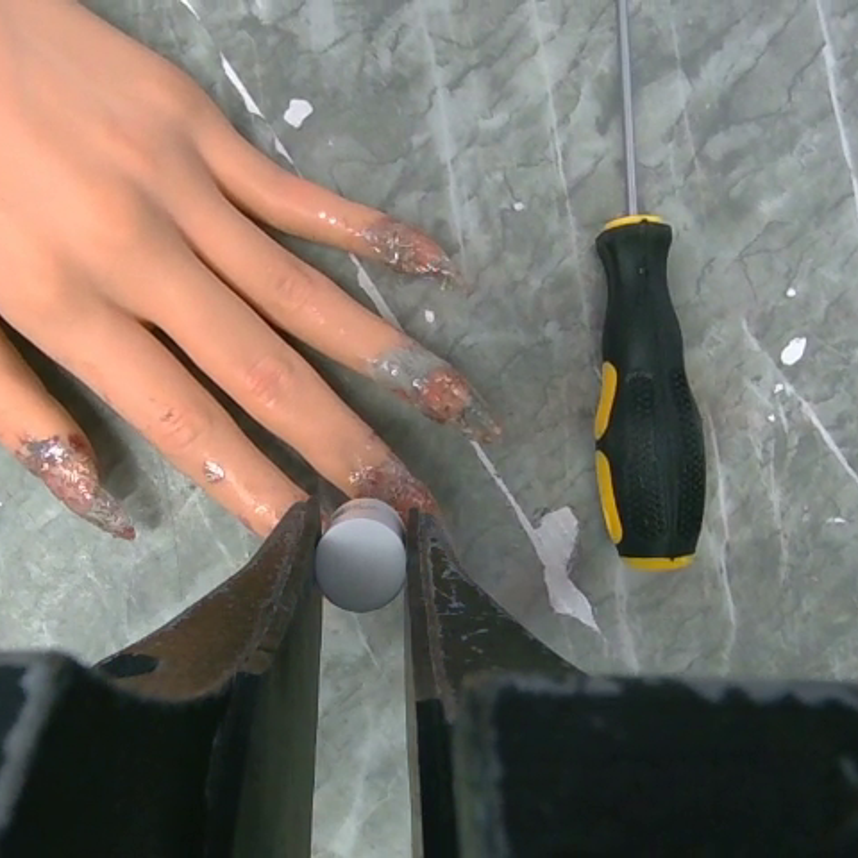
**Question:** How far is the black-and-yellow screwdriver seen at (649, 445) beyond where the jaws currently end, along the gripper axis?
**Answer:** roughly 3.0 centimeters

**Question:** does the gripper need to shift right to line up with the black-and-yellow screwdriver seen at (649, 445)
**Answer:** yep

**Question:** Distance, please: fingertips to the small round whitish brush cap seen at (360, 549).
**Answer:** roughly 2.6 centimeters

